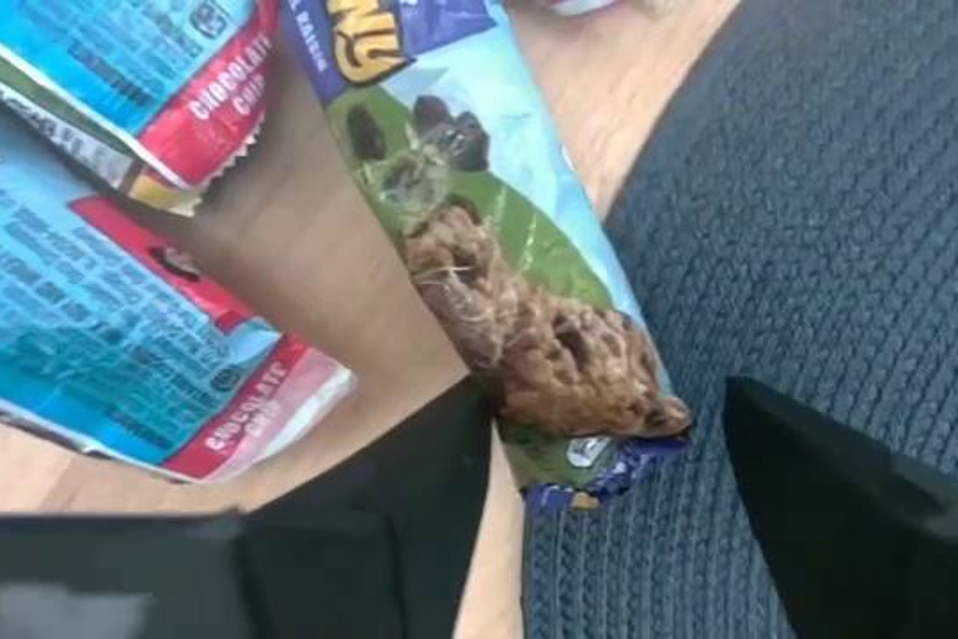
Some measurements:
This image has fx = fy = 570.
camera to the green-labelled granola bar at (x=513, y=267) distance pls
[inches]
I'd say 3.6 inches.
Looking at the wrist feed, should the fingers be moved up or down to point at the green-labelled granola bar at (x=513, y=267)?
I'd say up.
